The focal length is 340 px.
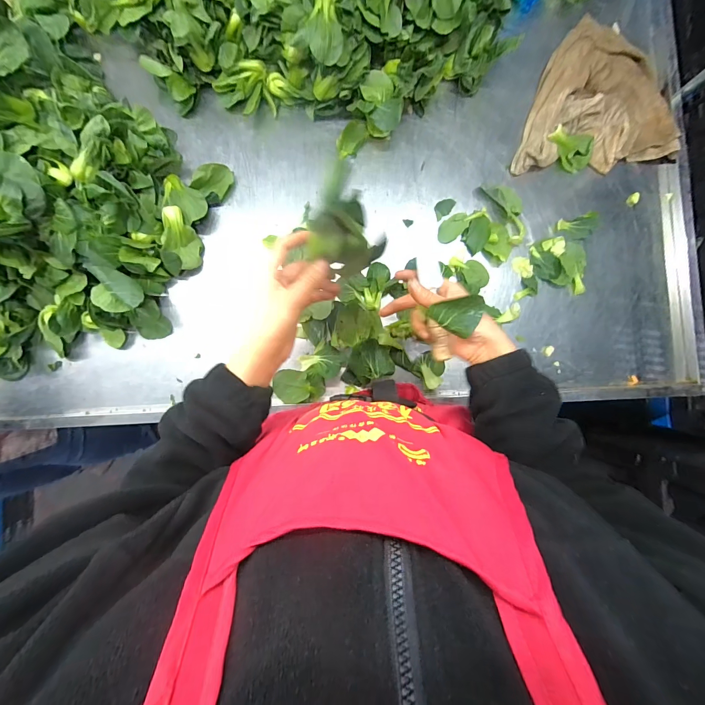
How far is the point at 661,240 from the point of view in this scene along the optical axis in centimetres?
61.9

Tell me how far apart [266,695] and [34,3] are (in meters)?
0.93

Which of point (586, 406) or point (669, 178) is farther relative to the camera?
point (586, 406)

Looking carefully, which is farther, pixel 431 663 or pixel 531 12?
pixel 531 12

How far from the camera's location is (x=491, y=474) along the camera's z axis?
266 millimetres

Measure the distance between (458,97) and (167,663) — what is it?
0.81 meters

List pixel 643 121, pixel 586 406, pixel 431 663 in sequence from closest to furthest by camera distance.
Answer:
pixel 431 663 → pixel 643 121 → pixel 586 406

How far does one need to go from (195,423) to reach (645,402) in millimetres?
844

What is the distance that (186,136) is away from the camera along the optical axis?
2.005ft

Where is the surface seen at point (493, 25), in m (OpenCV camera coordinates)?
(0.228, -0.528, 0.548)

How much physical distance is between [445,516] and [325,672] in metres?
0.10

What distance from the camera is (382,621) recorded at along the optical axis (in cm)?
16.0

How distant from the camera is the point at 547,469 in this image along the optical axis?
34.3 centimetres

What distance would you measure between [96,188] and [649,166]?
92.4 centimetres

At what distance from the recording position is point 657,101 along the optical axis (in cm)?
57.9

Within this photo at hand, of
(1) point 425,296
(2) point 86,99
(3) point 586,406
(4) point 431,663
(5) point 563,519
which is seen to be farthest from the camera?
(3) point 586,406

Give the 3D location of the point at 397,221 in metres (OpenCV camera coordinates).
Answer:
(0.080, -0.232, 0.600)

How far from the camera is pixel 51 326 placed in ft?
1.76

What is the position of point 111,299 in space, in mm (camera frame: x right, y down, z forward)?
(-365, -80, 512)

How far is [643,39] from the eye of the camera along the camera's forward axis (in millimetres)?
631

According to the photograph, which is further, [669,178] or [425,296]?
[669,178]

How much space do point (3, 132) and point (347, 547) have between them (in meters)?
0.71

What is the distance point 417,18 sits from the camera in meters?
0.52
